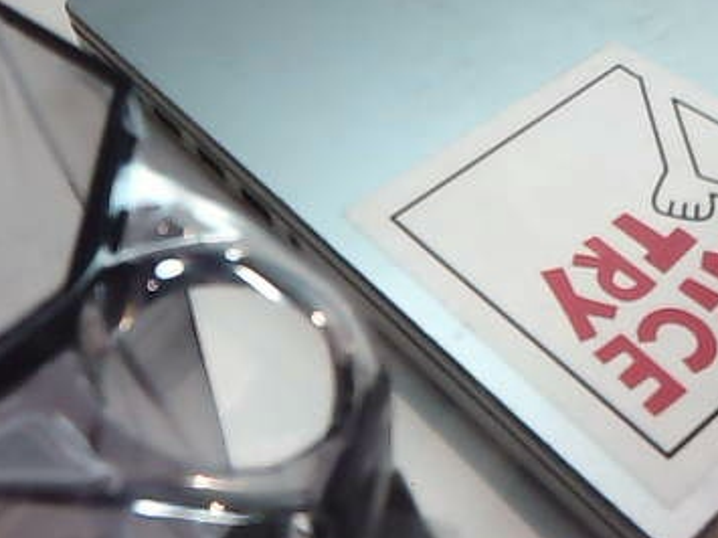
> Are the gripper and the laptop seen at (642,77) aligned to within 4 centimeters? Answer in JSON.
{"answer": false}
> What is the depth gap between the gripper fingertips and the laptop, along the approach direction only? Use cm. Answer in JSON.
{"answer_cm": 14.7}
